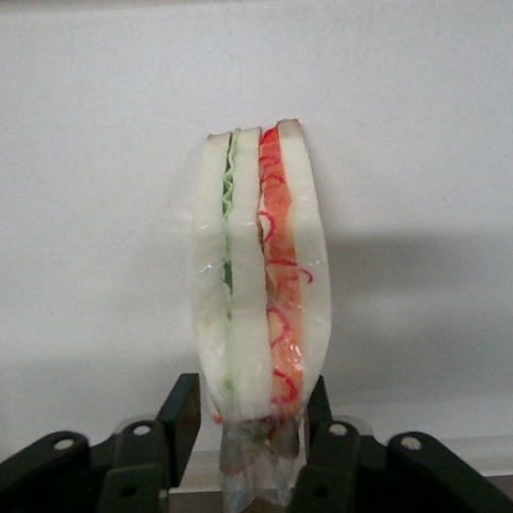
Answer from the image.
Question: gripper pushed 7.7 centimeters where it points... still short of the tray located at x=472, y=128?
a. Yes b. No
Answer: b.

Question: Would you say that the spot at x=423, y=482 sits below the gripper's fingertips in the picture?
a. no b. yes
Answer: b.

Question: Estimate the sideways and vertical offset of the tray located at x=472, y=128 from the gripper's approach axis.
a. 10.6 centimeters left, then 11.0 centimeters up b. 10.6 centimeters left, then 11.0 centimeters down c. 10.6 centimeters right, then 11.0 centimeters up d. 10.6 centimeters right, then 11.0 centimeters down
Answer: c.

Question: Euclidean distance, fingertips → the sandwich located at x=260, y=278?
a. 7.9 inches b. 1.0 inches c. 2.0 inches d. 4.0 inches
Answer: c.

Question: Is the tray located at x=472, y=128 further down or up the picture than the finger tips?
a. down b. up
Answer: b.

